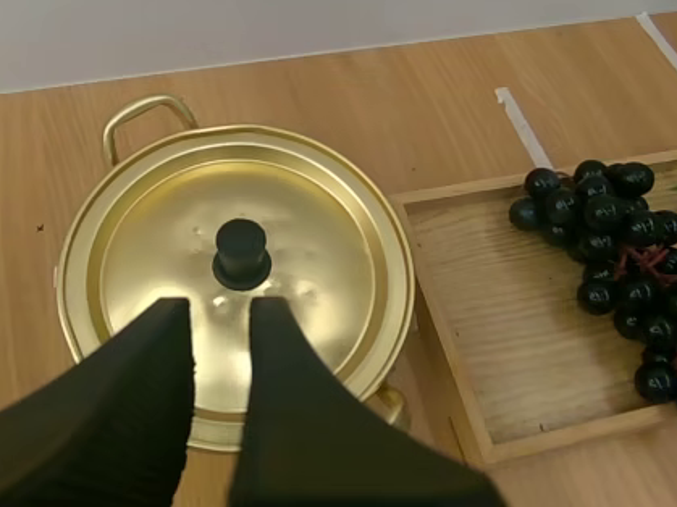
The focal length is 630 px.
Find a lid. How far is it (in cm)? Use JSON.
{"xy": [254, 199], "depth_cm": 32.8}
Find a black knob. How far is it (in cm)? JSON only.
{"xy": [239, 260], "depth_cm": 27.9}
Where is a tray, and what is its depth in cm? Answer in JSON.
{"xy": [542, 368], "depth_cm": 35.3}
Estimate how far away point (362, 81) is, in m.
0.480
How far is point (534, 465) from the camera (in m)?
0.331
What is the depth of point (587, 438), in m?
0.318
